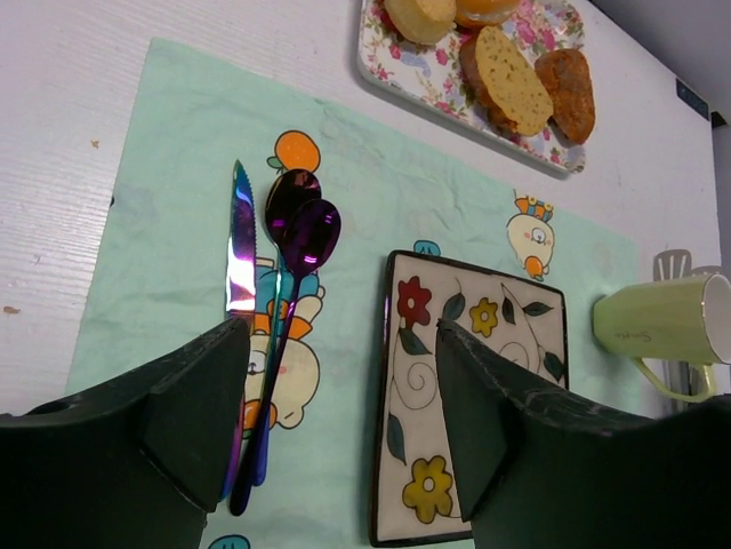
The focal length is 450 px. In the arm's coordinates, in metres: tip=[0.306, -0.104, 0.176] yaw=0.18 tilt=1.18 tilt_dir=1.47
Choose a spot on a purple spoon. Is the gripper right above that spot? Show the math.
Purple spoon: at (313, 228)
Where the gripper would land: (212, 349)
Error right in the picture ≈ 0.053 m
Error up in the picture ≈ 0.080 m
Picture right, in the arm's axes = (cos(yaw), sin(yaw)) = (cos(0.18), sin(0.18)) = (0.984, 0.179)
Picture up, in the arm's axes = (-sin(yaw), cos(yaw)) = (-0.179, 0.984)
Move = error right × picture right + error up × picture up = 0.053 × (0.984, 0.179) + 0.080 × (-0.179, 0.984) = (0.038, 0.088) m
New position = tip + move = (0.306, -0.104) + (0.038, 0.088) = (0.344, -0.016) m
Distance to move = √(0.038² + 0.088²) = 0.096 m
Lined up (within 0.02 m)? 0.096 ≥ 0.02, so no
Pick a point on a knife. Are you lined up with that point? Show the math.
Knife: at (242, 237)
Where the gripper would land: (212, 349)
Error right in the picture ≈ 0.013 m
Error up in the picture ≈ 0.074 m
Picture right, in the arm's axes = (cos(yaw), sin(yaw)) = (cos(0.18), sin(0.18)) = (0.984, 0.179)
Picture up, in the arm's axes = (-sin(yaw), cos(yaw)) = (-0.179, 0.984)
Move = error right × picture right + error up × picture up = 0.013 × (0.984, 0.179) + 0.074 × (-0.179, 0.984) = (0.000, 0.075) m
New position = tip + move = (0.306, -0.104) + (0.000, 0.075) = (0.306, -0.029) m
Distance to move = √(0.000² + 0.075²) = 0.075 m
Lined up (within 0.02 m)? 0.075 ≥ 0.02, so no
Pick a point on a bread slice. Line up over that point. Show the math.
Bread slice: at (508, 88)
Where the gripper would land: (212, 349)
Error right in the picture ≈ 0.248 m
Error up in the picture ≈ 0.249 m
Picture right, in the arm's axes = (cos(yaw), sin(yaw)) = (cos(0.18), sin(0.18)) = (0.984, 0.179)
Picture up, in the arm's axes = (-sin(yaw), cos(yaw)) = (-0.179, 0.984)
Move = error right × picture right + error up × picture up = 0.248 × (0.984, 0.179) + 0.249 × (-0.179, 0.984) = (0.199, 0.289) m
New position = tip + move = (0.306, -0.104) + (0.199, 0.289) = (0.505, 0.185) m
Distance to move = √(0.199² + 0.289²) = 0.351 m
Lined up already (within 0.02 m)? 0.351 ≥ 0.02, so no
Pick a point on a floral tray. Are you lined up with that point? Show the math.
Floral tray: at (419, 73)
Where the gripper would land: (212, 349)
Error right in the picture ≈ 0.160 m
Error up in the picture ≈ 0.245 m
Picture right, in the arm's axes = (cos(yaw), sin(yaw)) = (cos(0.18), sin(0.18)) = (0.984, 0.179)
Picture up, in the arm's axes = (-sin(yaw), cos(yaw)) = (-0.179, 0.984)
Move = error right × picture right + error up × picture up = 0.160 × (0.984, 0.179) + 0.245 × (-0.179, 0.984) = (0.114, 0.270) m
New position = tip + move = (0.306, -0.104) + (0.114, 0.270) = (0.420, 0.166) m
Distance to move = √(0.114² + 0.270²) = 0.293 m
Lined up (within 0.02 m)? 0.293 ≥ 0.02, so no
